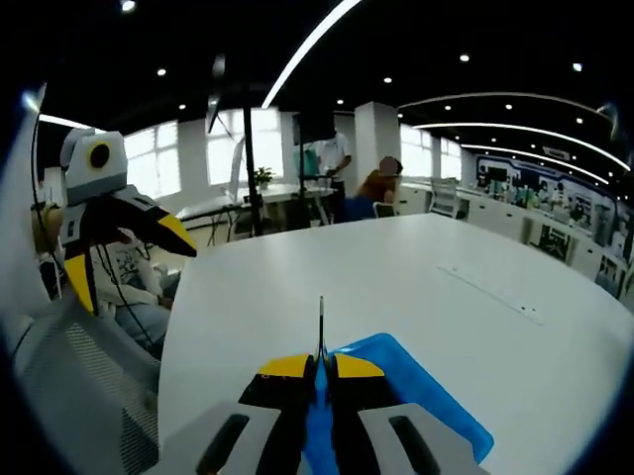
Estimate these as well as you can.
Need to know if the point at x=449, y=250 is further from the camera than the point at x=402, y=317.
Yes.
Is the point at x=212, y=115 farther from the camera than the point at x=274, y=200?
No.
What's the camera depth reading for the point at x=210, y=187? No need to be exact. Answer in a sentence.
It's roughly 149 inches from the lens.
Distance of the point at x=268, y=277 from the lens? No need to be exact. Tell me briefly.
Approximately 17 inches.
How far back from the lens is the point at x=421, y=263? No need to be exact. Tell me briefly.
Depth: 18 inches.
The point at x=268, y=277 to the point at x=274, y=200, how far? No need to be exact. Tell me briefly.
About 72 inches, straight-line.
